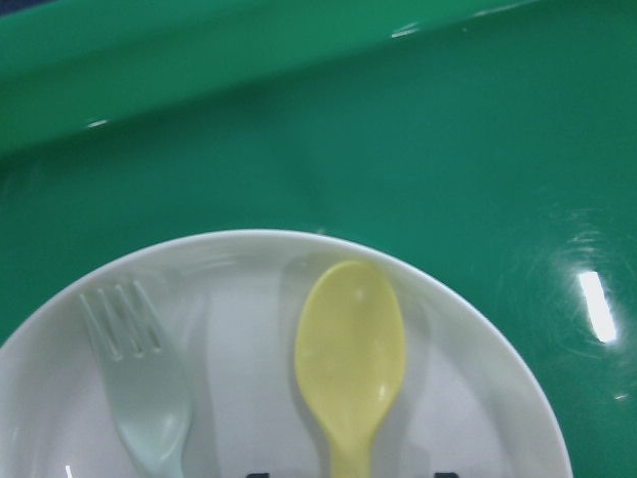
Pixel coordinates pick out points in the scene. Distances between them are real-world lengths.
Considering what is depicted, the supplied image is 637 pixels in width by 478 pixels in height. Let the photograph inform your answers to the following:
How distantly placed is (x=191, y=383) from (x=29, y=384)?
46 millimetres

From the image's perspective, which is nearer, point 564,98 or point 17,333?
point 17,333

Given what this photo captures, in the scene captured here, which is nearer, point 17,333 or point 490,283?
point 17,333

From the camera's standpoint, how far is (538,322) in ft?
0.519

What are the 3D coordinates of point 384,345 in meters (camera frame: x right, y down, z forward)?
(0.020, 0.032, 0.145)

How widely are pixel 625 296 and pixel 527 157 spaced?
0.057 meters

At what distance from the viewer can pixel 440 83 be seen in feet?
0.494

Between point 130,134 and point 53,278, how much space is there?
53 millimetres

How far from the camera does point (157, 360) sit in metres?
0.147

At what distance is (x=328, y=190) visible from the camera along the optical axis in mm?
153

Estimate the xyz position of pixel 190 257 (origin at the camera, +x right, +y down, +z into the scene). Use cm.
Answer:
(-3.8, 0.6, 14.0)

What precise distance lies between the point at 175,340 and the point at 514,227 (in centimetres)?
11.4

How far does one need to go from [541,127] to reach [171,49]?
114mm

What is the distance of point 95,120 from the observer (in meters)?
0.146

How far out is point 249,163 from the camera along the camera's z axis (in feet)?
0.497

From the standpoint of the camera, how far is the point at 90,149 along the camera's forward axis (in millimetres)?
150

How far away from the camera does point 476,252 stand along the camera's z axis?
156 millimetres

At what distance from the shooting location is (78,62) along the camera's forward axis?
121 mm

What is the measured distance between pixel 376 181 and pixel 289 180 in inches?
1.10

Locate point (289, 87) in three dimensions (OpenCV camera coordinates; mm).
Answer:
(-9, -47, 149)
